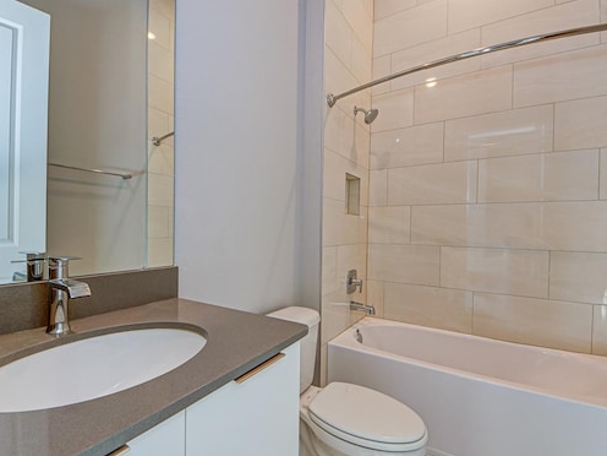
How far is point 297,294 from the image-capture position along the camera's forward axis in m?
1.81

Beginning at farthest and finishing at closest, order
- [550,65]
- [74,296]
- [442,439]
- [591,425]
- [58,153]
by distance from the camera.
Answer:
[550,65], [442,439], [591,425], [58,153], [74,296]

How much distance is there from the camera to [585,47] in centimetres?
186

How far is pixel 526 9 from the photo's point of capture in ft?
6.62

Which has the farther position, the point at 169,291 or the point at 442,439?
the point at 442,439

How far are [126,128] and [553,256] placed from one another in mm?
2217

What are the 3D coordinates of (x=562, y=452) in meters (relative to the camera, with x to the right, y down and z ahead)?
(1.04, 0.91, 1.35)

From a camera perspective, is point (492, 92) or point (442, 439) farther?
point (492, 92)

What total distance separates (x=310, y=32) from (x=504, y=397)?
2026 millimetres

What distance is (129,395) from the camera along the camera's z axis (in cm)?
46

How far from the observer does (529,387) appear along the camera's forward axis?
4.69ft

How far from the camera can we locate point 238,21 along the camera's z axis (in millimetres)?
1354

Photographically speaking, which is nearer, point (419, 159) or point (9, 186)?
point (9, 186)

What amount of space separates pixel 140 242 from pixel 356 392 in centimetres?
108

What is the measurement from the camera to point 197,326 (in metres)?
0.79

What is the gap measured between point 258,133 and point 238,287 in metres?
0.71

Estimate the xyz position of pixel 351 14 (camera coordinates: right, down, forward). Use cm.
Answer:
(30, -135, 209)

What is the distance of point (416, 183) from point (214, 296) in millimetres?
1610

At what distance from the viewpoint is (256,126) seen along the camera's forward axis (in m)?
1.48

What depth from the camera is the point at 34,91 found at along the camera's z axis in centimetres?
77

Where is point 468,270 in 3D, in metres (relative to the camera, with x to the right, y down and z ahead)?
(1.04, 0.27, 2.10)

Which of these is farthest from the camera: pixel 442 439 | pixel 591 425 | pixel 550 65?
pixel 550 65

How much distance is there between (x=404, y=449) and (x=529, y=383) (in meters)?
1.17
